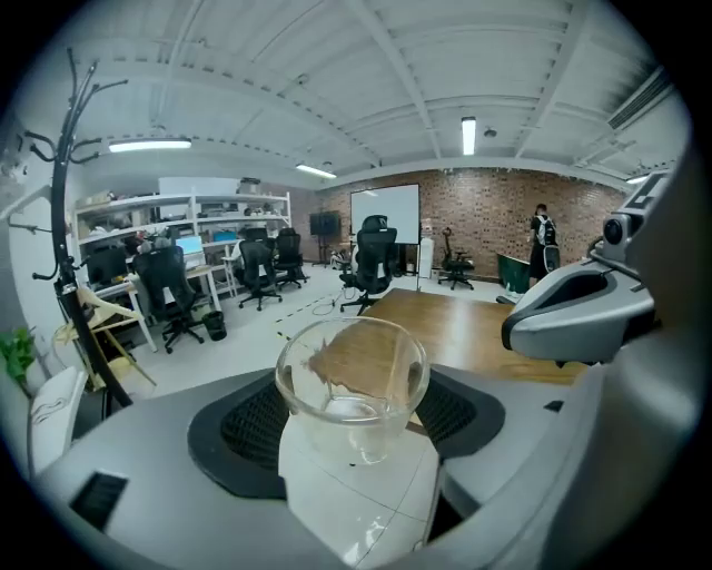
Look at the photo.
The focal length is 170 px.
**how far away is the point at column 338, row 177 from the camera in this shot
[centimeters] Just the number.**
458.6

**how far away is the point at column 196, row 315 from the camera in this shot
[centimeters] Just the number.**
173.5

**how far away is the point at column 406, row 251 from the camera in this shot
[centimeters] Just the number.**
394.0

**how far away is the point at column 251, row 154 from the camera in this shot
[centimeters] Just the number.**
265.6

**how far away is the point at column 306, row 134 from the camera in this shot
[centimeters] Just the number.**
245.3

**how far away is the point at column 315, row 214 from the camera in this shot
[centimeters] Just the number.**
495.4

